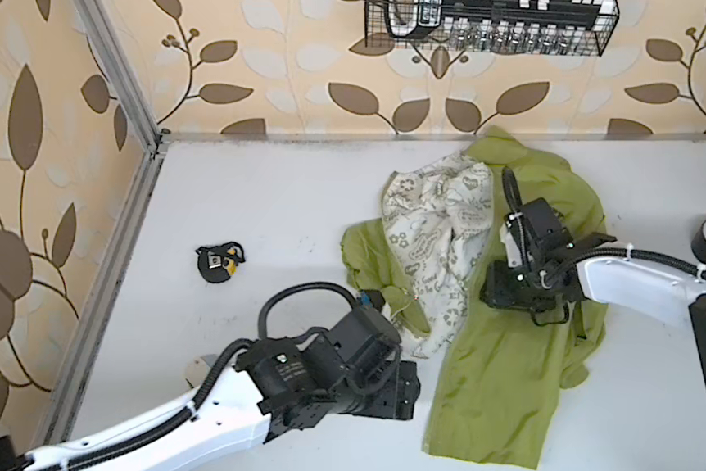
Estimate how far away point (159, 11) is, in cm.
104.4
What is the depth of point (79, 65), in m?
1.076
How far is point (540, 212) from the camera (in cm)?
78.5
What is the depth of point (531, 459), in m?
0.787
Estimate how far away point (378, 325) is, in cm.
59.4
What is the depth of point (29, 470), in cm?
43.0
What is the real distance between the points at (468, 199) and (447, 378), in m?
0.295
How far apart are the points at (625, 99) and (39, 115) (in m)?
1.034
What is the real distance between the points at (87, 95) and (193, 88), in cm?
19.7
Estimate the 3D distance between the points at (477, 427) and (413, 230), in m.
0.352
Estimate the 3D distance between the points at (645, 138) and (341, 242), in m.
0.687
